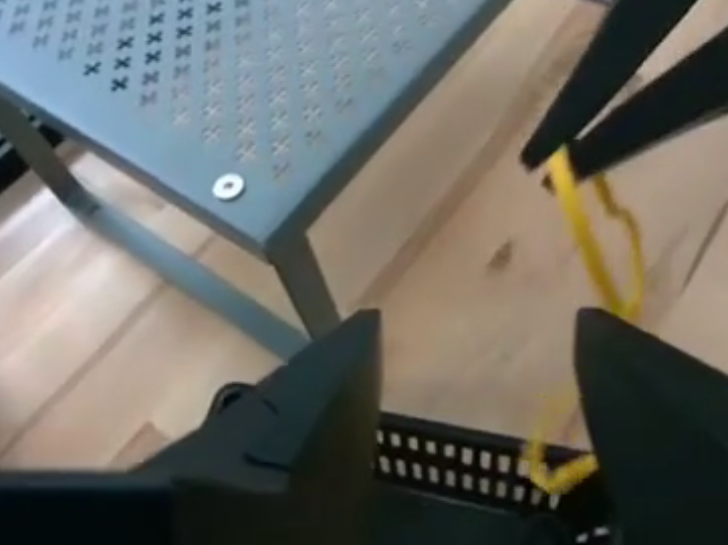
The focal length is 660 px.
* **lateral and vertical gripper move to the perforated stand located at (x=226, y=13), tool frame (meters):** left: 0.086, up: 0.044
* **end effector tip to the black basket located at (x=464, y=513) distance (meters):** 0.186
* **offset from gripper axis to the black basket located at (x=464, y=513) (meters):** right: 0.007, down: 0.149
